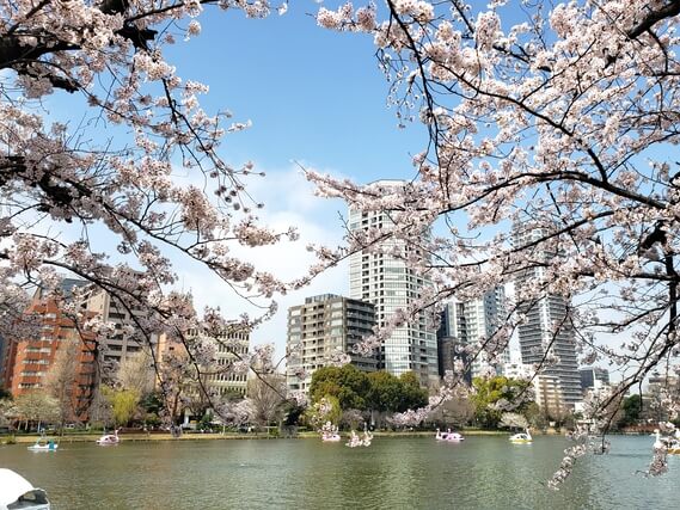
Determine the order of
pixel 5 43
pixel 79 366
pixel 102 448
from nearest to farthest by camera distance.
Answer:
pixel 5 43
pixel 102 448
pixel 79 366

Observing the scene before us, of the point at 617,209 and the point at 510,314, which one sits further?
the point at 510,314

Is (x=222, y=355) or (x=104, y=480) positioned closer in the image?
(x=222, y=355)

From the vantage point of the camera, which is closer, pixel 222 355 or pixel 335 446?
pixel 222 355

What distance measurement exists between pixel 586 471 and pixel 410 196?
69.9 feet

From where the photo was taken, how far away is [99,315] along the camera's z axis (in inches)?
165

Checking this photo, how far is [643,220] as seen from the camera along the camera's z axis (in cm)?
369

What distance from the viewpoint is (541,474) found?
64.4ft

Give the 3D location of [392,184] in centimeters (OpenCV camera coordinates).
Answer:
(61, -82, 598)

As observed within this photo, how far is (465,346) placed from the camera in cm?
682

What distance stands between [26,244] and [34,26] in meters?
1.43

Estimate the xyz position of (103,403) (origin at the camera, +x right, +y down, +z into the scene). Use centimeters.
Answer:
(-1970, 1234, 4318)

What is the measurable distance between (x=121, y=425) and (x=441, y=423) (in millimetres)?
38825

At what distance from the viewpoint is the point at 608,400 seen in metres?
4.44

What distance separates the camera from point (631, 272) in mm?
3780

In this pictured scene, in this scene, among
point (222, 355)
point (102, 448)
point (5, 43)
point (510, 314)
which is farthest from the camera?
point (102, 448)

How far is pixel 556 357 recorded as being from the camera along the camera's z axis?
577cm

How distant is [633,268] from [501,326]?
1.94m

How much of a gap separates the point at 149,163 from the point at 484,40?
2.52 meters

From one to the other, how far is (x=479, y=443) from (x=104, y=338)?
43121 millimetres

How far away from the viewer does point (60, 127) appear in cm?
422

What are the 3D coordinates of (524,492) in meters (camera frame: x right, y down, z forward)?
(5.52, 7.12, 15.46)

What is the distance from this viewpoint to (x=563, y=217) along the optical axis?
4855mm
